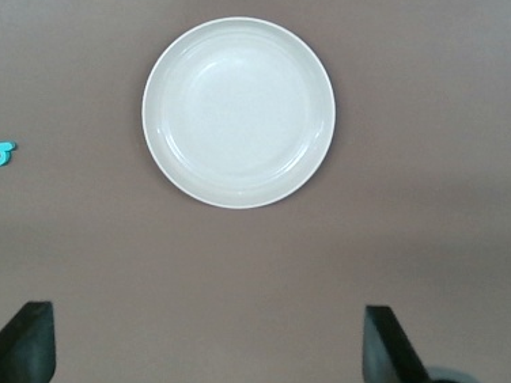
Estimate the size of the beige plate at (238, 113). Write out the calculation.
True size ≈ 20.1 cm
Edge pixels: (142, 113), (336, 113)
Size in pixels = 336 − 142 = 194 px
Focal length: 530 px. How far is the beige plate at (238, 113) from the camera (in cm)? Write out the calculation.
Depth = focal length × true size ÷ size in pixels = 530 × 20.1 ÷ 194 = 54.9 cm
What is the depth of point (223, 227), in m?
0.58
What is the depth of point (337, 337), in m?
0.59
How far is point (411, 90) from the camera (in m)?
0.56
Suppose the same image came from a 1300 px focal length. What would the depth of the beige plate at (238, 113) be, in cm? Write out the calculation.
Depth = focal length × true size ÷ size in pixels = 1300 × 20.1 ÷ 194 = 134.7 cm
